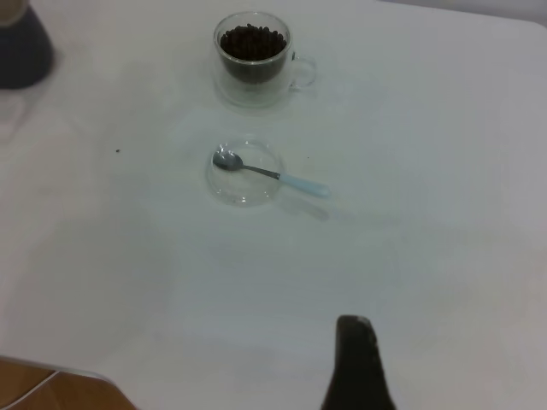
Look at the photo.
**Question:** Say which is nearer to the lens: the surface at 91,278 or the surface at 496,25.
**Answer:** surface at 91,278

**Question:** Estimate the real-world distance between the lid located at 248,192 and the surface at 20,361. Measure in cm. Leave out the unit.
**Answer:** 26.7

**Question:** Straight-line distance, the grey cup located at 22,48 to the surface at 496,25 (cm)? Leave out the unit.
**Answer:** 59.9

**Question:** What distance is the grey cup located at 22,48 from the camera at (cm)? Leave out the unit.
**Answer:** 58.7

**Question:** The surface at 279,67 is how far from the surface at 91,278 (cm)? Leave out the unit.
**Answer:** 30.2

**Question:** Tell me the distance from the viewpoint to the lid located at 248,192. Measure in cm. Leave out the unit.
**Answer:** 55.9

